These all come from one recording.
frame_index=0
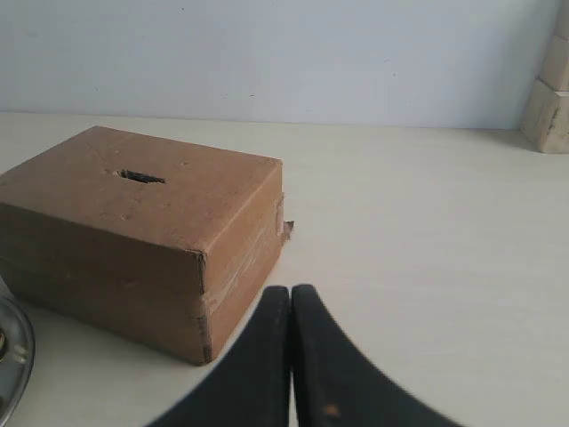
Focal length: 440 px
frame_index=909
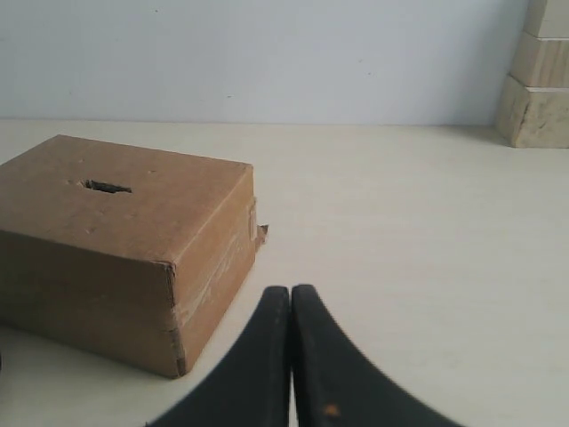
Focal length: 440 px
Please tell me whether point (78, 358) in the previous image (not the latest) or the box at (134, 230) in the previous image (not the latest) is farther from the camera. Point (78, 358) in the previous image (not the latest)
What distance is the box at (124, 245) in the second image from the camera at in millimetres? About 265 mm
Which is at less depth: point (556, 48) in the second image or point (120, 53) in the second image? Point (556, 48) in the second image
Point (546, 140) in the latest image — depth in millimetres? About 599 mm
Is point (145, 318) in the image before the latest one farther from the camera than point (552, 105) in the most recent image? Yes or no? No
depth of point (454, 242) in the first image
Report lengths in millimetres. About 432 mm
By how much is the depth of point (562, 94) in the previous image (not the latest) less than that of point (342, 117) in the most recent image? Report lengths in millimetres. 112 mm
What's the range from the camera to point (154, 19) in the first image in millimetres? About 631 mm
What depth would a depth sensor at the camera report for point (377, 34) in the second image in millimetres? About 604 mm
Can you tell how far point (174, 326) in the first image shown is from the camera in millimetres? About 303 mm
